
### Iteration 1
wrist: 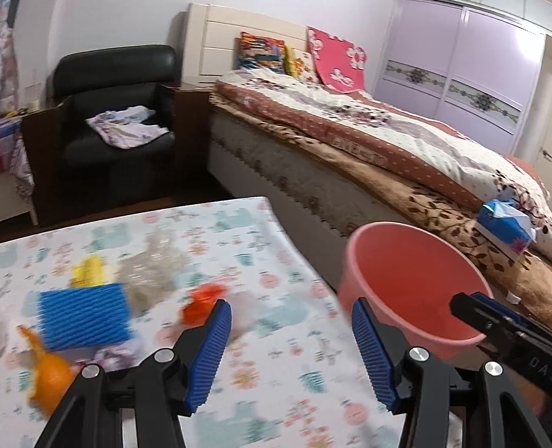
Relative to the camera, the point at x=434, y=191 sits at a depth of 59 cm.

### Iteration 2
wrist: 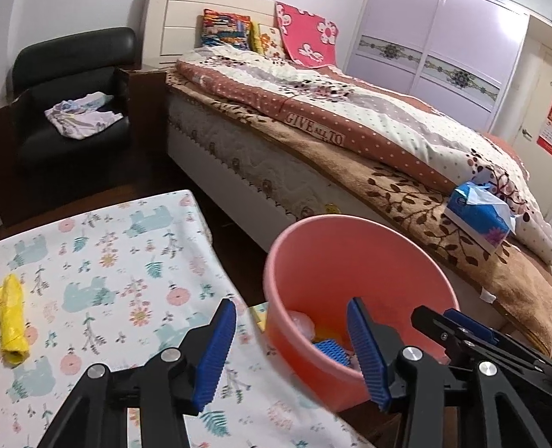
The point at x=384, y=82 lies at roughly 247 cm from the camera.
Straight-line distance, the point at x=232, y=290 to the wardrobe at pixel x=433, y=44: 296 cm.
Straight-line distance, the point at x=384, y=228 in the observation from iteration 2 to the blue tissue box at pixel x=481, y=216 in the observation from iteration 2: 23 cm.
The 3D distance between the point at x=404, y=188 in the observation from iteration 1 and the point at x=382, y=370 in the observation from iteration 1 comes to 60 cm.
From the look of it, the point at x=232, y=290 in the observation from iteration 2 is 25 cm from the camera.
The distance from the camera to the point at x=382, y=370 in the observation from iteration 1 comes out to 7 cm.
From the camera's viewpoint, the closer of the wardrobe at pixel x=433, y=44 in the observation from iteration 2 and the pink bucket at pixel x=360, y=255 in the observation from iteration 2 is the pink bucket.
